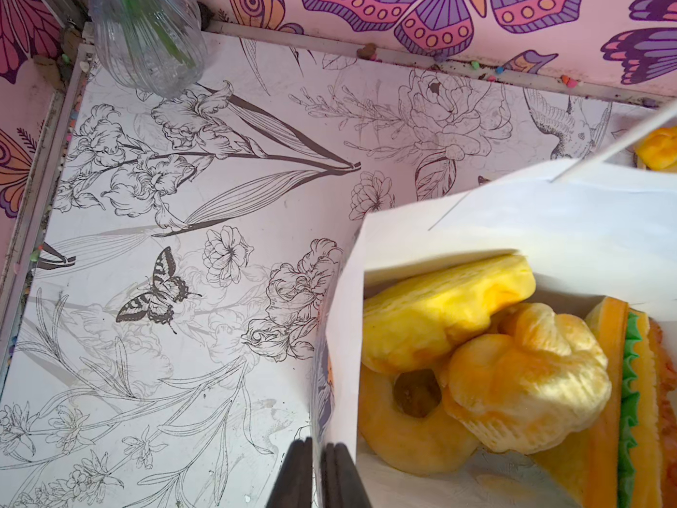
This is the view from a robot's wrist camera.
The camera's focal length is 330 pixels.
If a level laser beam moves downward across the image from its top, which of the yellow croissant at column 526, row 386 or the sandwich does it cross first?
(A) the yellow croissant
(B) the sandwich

A

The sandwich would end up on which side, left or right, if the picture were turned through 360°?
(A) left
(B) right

B

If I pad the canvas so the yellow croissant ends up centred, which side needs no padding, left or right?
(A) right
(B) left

B

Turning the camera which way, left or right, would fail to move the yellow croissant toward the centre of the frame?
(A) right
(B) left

B

